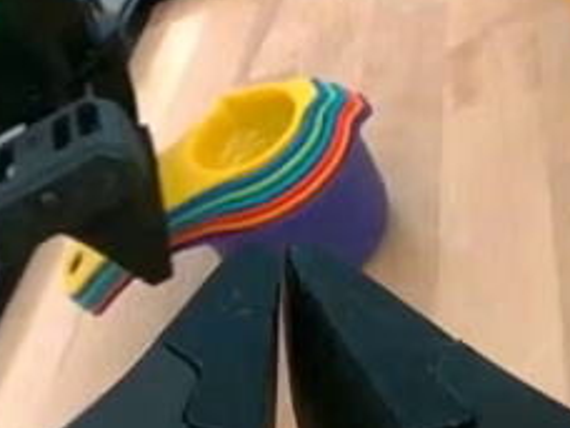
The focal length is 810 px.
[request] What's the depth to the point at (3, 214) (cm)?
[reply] around 23.5 centimetres
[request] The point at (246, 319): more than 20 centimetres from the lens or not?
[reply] no
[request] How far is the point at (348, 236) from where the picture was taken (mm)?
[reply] around 345 millimetres
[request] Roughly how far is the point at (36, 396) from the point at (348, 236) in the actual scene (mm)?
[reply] around 180 millimetres
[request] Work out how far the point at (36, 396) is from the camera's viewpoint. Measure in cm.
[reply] around 40.3 centimetres
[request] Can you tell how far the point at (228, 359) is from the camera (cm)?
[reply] around 7.1 centimetres
